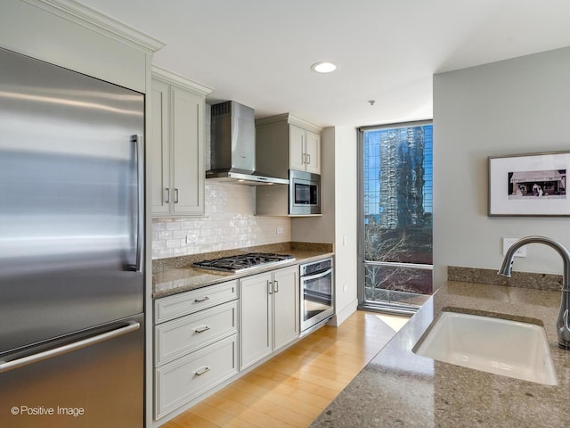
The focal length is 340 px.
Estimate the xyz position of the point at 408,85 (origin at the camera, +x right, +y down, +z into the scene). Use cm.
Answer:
(100, -105, 275)

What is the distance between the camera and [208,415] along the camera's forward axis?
2346 mm

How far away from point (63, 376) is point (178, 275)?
1.04 metres

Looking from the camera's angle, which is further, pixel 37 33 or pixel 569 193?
pixel 569 193

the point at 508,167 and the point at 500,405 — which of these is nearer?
the point at 500,405

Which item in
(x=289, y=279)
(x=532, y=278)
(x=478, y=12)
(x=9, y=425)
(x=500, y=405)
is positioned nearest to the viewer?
(x=500, y=405)

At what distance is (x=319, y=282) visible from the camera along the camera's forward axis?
3.81 m

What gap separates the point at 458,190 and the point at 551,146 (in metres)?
0.57

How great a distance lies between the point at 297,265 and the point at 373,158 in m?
2.08

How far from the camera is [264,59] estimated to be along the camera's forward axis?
7.48 feet

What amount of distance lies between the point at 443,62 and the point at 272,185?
203 centimetres

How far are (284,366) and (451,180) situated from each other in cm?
212

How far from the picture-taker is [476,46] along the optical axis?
2066 millimetres

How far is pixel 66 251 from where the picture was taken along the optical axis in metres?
1.58

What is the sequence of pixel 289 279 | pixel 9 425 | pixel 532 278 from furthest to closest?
pixel 289 279 > pixel 532 278 > pixel 9 425

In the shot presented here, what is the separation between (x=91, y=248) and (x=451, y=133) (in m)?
2.36

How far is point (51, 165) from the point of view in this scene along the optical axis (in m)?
1.53

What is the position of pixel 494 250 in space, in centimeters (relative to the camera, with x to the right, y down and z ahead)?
(138, 24, 223)

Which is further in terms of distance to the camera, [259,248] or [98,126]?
[259,248]

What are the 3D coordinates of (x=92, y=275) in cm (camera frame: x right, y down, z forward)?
(-96, 31, 168)

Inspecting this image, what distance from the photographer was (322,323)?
3.92 meters

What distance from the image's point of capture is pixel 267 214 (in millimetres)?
3812

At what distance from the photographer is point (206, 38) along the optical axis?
1.99 metres
